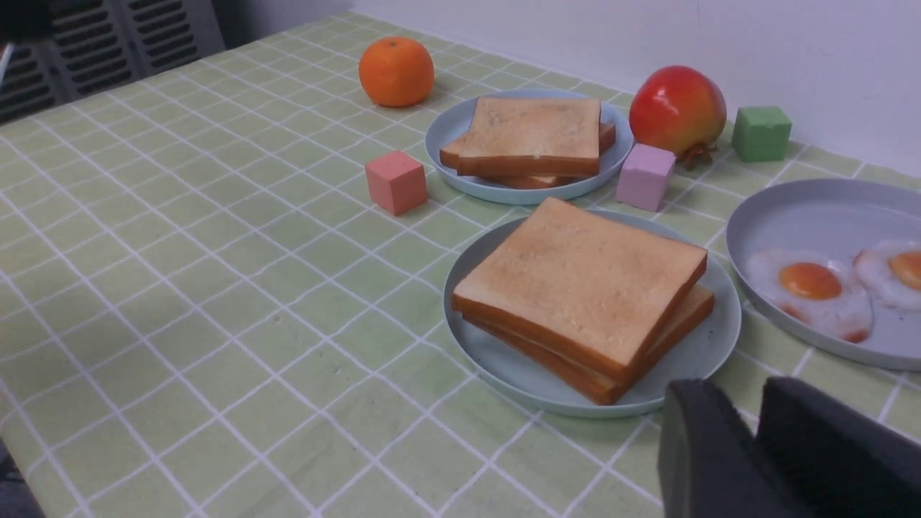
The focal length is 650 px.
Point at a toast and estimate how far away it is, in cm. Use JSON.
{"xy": [583, 281], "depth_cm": 39.1}
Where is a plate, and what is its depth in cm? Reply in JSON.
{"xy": [509, 371], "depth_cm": 39.6}
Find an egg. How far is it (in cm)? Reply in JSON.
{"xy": [807, 283], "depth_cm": 42.7}
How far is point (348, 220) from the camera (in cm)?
53.1
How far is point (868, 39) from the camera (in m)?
0.510
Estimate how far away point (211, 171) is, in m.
0.603
